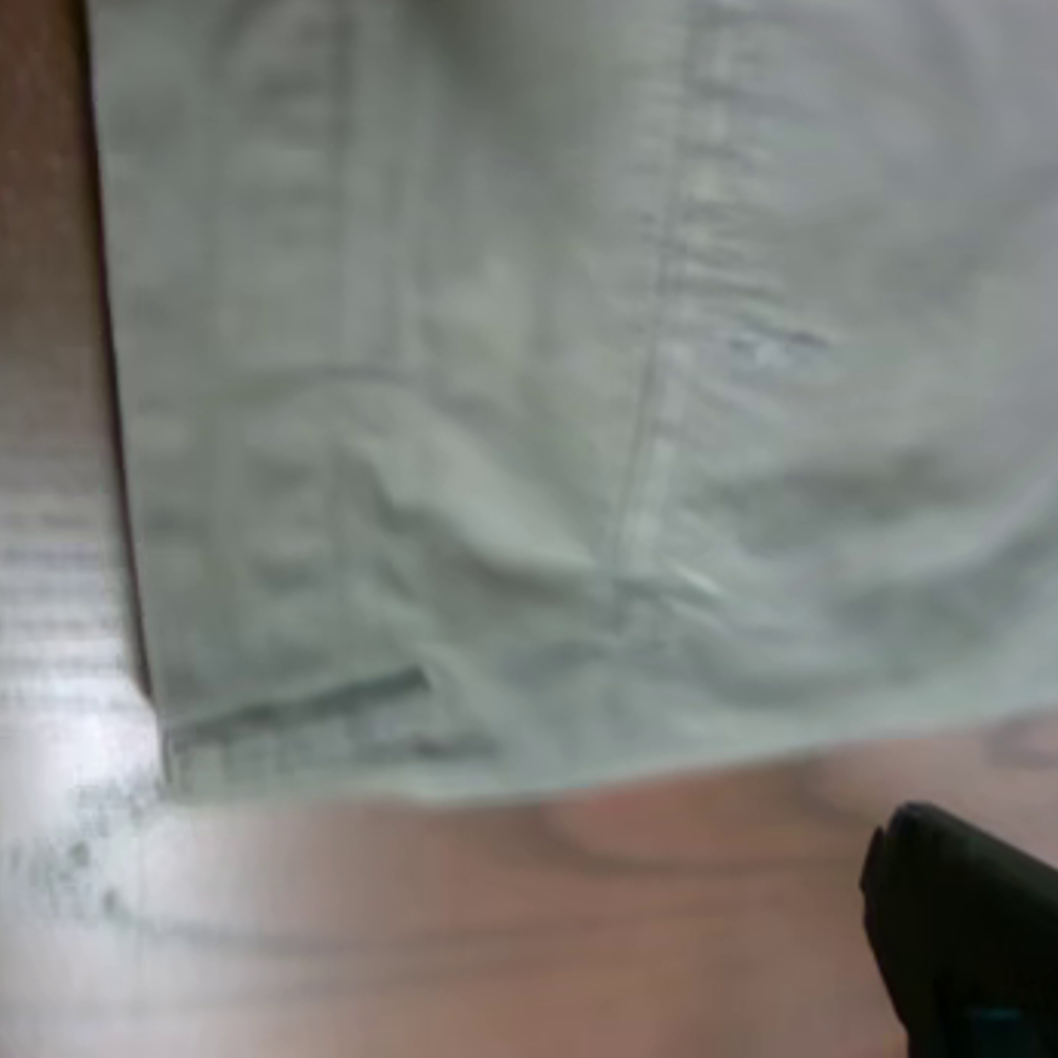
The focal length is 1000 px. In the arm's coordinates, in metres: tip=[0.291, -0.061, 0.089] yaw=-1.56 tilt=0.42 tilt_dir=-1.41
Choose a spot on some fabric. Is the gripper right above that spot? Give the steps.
Fabric: at (743, 332)
Going straight down, the gripper lands at: (167, 496)
Gap right in the picture ≈ 0.128 m
Gap up in the picture ≈ 0.020 m
Picture right, in the arm's axes = (cos(yaw), sin(yaw)) = (cos(-1.56), sin(-1.56)) = (0.011, -1.000)
Picture up, in the arm's axes = (-sin(yaw), cos(yaw)) = (1.000, 0.011)
Move = gap right * picture right + gap up * picture up = 0.128 * (0.011, -1.000) + 0.020 * (1.000, 0.011) = (0.021, -0.128) m
Target = tip + move = (0.291, -0.061) + (0.021, -0.128) = (0.312, -0.189) m
Distance to move = sqrt(0.021^2 + (-0.128)^2) = 0.130 m
Lined up (within 0.02 m)? 0.130 >= 0.02, so no
